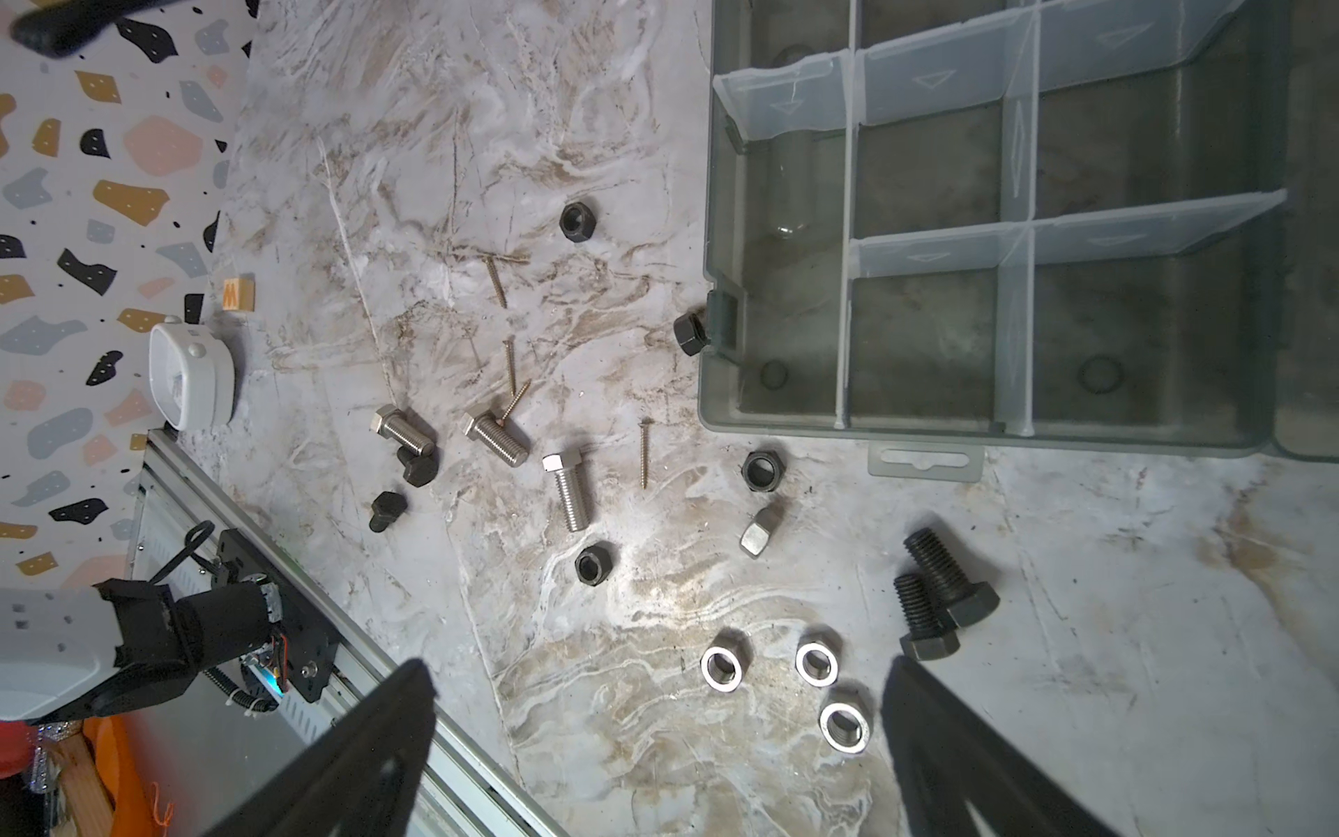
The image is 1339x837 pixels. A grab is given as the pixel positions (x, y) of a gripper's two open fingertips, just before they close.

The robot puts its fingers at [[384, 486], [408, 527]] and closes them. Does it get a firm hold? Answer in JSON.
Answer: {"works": true}

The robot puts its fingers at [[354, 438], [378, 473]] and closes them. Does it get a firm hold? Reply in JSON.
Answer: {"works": false, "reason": "misses"}

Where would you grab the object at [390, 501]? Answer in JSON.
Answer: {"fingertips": [[384, 488], [408, 527]]}

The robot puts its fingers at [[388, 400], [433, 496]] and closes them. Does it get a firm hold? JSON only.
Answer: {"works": true}

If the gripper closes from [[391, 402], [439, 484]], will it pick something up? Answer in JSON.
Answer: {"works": true}

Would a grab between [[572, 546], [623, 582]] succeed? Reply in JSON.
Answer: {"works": true}

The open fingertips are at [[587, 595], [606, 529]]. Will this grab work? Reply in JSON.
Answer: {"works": true}

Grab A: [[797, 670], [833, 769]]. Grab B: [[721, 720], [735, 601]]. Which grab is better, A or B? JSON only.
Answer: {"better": "B", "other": "misses"}

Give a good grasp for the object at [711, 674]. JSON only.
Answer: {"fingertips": [[695, 633], [760, 689]]}

